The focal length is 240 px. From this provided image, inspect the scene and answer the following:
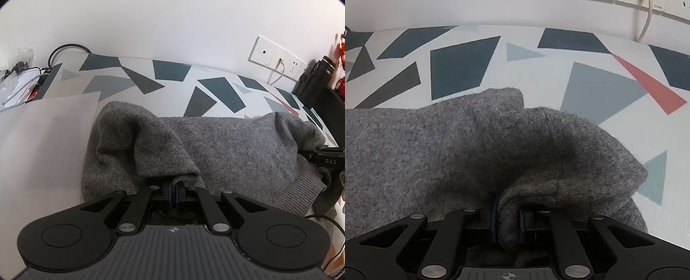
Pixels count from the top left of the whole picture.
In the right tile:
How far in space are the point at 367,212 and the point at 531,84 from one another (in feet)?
0.706

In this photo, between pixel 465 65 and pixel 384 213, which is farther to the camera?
pixel 465 65

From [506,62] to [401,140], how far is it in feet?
0.611

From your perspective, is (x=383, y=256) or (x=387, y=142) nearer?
(x=383, y=256)

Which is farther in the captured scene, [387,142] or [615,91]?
[615,91]

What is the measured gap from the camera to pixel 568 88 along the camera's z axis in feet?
0.890

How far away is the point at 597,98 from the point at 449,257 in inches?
9.45

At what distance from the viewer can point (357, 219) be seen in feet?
0.450

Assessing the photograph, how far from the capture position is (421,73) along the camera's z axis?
30.4 centimetres

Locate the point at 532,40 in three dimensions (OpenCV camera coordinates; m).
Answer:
(0.024, -0.153, 0.350)

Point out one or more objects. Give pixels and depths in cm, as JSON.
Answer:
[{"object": "bench", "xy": [680, 144], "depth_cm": 21.6}]

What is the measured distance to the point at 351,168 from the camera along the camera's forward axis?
0.162m

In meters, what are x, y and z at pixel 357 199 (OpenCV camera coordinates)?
(-0.117, 0.044, 0.147)

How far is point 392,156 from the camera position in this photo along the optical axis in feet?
0.547

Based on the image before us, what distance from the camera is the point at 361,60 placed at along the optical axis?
34.9 cm

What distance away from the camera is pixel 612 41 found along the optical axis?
349 millimetres

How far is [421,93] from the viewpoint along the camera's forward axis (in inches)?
10.83

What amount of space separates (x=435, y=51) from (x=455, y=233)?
0.330 meters
